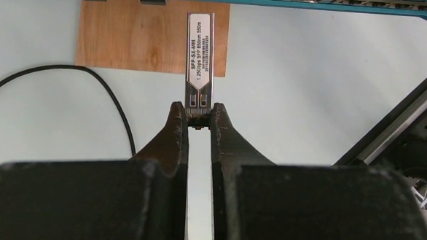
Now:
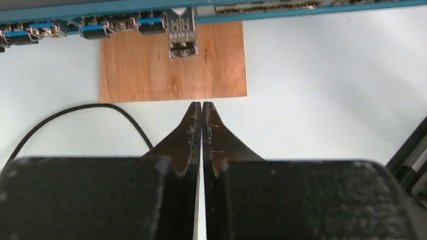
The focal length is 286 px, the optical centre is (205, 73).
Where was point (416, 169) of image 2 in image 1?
[367, 163]
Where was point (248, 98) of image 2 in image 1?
[225, 79]
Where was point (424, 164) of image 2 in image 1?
[375, 159]
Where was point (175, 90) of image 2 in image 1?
[155, 61]
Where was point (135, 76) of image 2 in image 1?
[115, 43]
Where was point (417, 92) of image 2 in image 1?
[381, 94]
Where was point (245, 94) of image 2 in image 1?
[223, 75]
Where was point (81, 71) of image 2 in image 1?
[57, 29]
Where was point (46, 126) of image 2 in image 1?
[13, 82]
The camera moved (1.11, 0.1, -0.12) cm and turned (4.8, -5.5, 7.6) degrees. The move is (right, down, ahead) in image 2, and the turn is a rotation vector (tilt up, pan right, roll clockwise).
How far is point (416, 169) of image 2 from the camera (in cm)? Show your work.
Match in image 1: (367, 163)
Lens distortion: small
Corrected for the turn = (367, 163) rotated by (-4.8, 5.5, -7.6) degrees = (424, 170)
Disparity in x = 424 - 416 = 8 px, too small to triangulate
Estimated depth: about 42.4 cm
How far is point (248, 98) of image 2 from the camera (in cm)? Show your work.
Match in image 1: (225, 79)
Lens distortion: small
Corrected for the turn = (225, 79) rotated by (-4.8, 5.5, -7.6) degrees = (255, 99)
Disparity in x = 255 - 248 = 7 px, too small to triangulate
Estimated depth: about 43.7 cm
